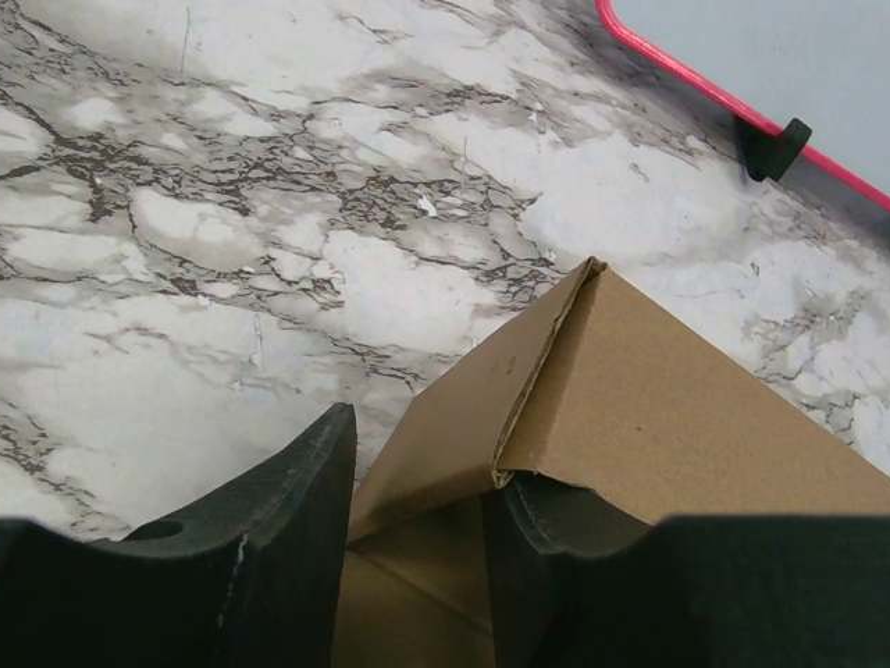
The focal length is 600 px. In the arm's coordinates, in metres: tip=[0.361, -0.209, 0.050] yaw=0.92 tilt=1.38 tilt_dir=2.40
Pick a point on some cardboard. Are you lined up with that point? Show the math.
Cardboard: at (595, 400)
Spot straight below the gripper: (394, 433)
Error right in the image ≈ 0.018 m
Error up in the image ≈ -0.009 m (measured parallel to the ground, though from here the point appears above the landing spot)
Image right, in the arm's axes = (cos(yaw), sin(yaw)) = (cos(0.92), sin(0.92)) = (0.606, 0.796)
Image up, in the arm's axes = (-sin(yaw), cos(yaw)) = (-0.796, 0.606)
Move = error right × image right + error up × image up = 0.018 × (0.606, 0.796) + (-0.009) × (-0.796, 0.606) = (0.018, 0.009) m
Goal = tip + move = (0.361, -0.209) + (0.018, 0.009) = (0.379, -0.200) m
Distance to move = √(0.018² + 0.009²) = 0.02012 m
Lined up (within 0.02 m)? 0.02012 ≥ 0.02, so no
